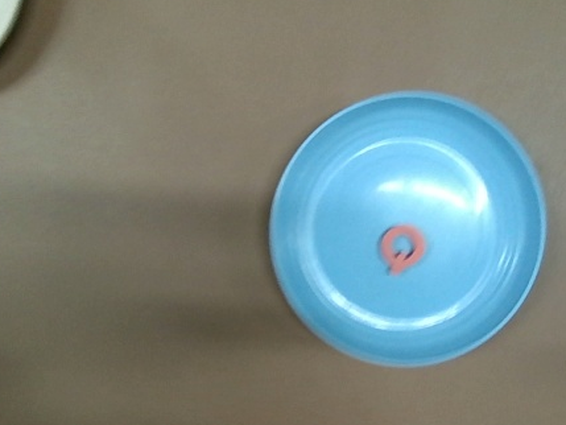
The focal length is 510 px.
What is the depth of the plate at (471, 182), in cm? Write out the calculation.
True span ≈ 19.8 cm
Edge pixels: (268, 229), (545, 229)
Span in the image = 545 - 268 = 277 px
Distance from the camera = focal length * true span / span in the image = 510 * 19.8 / 277 = 36.5 cm
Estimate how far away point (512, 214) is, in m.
0.376
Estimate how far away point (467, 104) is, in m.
0.348
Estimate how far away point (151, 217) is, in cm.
39.7
